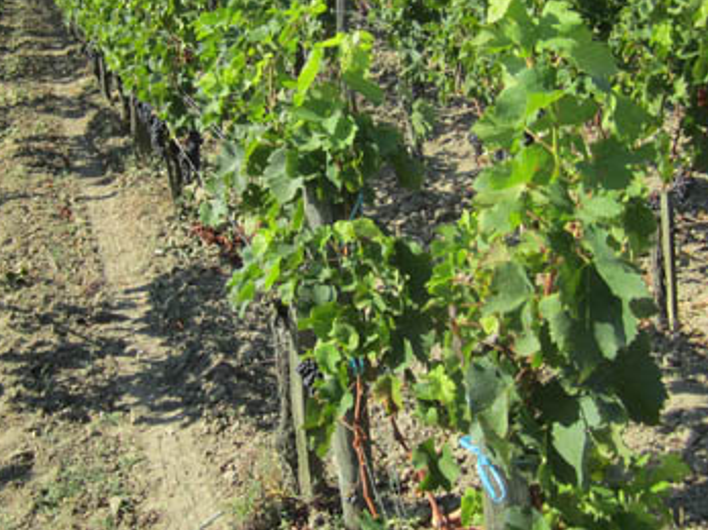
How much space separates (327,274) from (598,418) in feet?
3.46

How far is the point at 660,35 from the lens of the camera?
4.04 meters

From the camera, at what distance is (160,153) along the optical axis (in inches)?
342

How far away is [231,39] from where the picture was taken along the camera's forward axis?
430 centimetres

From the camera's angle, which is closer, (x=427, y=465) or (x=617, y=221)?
(x=617, y=221)

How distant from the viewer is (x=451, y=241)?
202 cm

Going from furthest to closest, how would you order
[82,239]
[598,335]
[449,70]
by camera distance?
[449,70] → [82,239] → [598,335]

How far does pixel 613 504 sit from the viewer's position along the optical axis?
6.74ft

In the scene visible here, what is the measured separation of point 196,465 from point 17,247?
3603 millimetres

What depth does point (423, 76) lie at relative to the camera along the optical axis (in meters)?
8.19

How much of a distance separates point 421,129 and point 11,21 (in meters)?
20.3

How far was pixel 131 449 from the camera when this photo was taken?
4247 millimetres

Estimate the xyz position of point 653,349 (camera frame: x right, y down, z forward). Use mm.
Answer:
(1808, 505, 4749)

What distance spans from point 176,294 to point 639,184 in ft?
14.5

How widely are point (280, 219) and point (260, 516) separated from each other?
1.46 m

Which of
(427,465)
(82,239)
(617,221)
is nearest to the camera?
(617,221)

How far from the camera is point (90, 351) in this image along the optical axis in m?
5.20

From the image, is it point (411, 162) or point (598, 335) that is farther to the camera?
point (411, 162)

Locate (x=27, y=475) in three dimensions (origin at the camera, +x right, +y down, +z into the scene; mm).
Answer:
(-1724, 1111, 4044)

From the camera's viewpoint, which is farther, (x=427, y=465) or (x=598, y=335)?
(x=427, y=465)

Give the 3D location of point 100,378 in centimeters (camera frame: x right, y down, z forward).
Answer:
(-163, 72, 491)

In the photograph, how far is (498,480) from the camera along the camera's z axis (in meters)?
1.97

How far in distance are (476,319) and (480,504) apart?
89 centimetres
